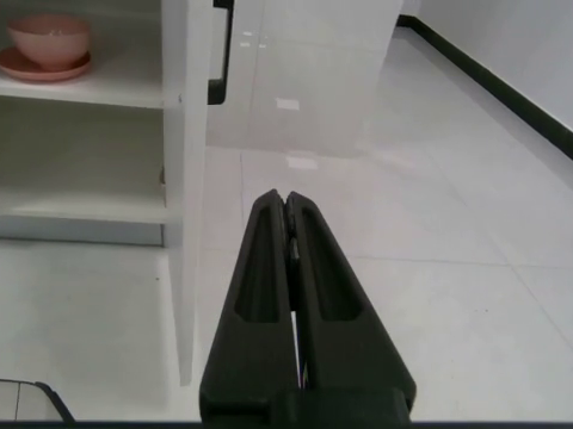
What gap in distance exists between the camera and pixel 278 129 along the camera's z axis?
1.400 metres

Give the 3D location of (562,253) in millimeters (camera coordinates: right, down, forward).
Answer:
(824, 117, 1213)

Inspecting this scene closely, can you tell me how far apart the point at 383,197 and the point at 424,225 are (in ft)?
0.503

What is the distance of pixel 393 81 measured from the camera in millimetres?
1991

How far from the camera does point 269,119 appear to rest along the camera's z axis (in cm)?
136.8

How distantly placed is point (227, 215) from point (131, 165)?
0.288 metres

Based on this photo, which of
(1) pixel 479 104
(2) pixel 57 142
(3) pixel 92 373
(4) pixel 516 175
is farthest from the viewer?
(1) pixel 479 104

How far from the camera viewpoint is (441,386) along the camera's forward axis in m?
0.815

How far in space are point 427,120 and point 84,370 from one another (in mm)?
1590

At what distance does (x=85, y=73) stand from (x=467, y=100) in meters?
1.788

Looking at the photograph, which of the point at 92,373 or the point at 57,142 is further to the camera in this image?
the point at 57,142

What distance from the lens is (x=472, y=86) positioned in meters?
2.111

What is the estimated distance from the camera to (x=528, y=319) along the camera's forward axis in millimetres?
992

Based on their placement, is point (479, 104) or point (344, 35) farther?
point (479, 104)

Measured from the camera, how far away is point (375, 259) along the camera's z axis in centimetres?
105.6

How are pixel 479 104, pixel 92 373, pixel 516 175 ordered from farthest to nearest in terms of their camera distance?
pixel 479 104 → pixel 516 175 → pixel 92 373

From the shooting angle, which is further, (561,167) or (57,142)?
(561,167)

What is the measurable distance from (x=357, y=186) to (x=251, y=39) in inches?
22.46

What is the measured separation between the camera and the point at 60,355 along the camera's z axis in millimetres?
710

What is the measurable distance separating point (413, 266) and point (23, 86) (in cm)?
98.1

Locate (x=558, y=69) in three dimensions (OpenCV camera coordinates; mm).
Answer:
(1198, -643, 1795)

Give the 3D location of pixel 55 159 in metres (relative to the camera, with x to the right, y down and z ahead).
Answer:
(-0.584, -0.139, 0.935)

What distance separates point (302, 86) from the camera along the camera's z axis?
1313mm
